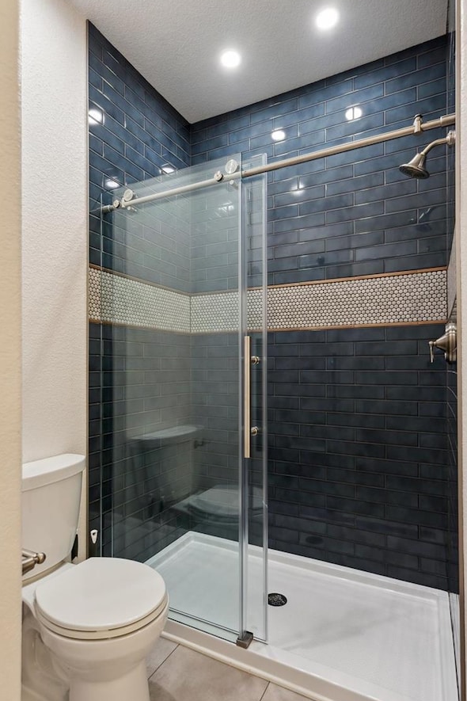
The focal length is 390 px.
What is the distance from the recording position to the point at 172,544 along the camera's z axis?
73.3 inches

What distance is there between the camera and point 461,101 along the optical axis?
94cm

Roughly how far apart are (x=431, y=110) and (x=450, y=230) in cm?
95

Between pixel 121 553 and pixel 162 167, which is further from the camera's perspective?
pixel 162 167

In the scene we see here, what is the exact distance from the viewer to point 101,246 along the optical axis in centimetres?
205

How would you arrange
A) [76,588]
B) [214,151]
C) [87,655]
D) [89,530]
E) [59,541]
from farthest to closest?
[214,151] > [89,530] > [59,541] > [76,588] > [87,655]

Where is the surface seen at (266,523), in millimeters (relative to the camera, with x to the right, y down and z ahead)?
(139, 732, 1644)

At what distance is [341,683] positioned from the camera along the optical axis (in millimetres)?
1359

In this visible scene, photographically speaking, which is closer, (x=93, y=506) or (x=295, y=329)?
(x=93, y=506)

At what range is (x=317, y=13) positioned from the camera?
1.95 metres

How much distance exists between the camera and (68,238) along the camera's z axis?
6.08 feet

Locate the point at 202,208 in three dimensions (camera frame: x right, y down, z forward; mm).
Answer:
(-142, -638, 1783)

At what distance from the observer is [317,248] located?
2.36 m

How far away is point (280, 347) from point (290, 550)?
48.9 inches

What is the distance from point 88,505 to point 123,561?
19.7 inches

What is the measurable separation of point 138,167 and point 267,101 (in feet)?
3.16

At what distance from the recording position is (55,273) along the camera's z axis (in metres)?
1.78

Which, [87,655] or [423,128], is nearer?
[87,655]

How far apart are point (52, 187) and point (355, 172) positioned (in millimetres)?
1616

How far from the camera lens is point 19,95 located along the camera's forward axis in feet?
1.91

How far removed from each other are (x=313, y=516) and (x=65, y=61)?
2.69 metres

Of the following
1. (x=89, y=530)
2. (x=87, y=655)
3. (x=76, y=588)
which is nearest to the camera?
(x=87, y=655)

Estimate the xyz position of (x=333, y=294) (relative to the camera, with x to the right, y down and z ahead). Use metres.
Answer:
(0.58, -0.33, 2.31)
